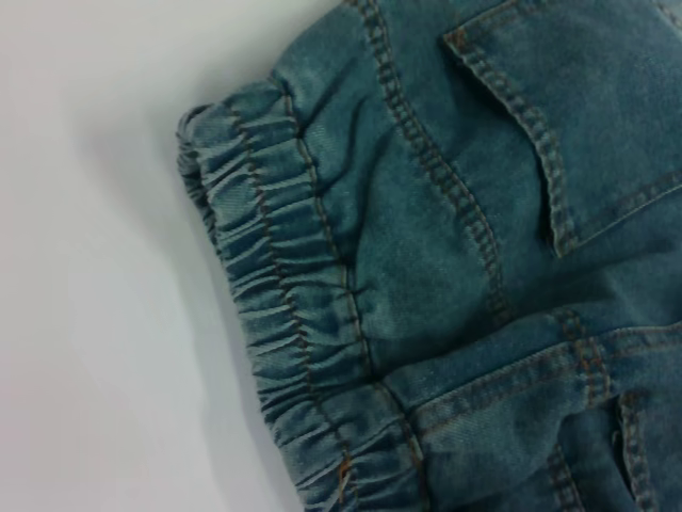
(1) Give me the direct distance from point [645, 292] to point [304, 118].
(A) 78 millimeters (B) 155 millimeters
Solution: B
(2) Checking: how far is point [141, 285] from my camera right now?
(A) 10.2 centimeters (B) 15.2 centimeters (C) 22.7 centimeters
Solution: C
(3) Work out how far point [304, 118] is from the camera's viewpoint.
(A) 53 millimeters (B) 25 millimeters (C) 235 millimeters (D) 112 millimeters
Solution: C
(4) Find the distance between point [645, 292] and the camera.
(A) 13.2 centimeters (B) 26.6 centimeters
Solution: B
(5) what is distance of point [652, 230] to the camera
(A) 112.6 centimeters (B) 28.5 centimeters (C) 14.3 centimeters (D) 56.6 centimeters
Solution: B
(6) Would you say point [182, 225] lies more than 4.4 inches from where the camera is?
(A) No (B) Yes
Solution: B
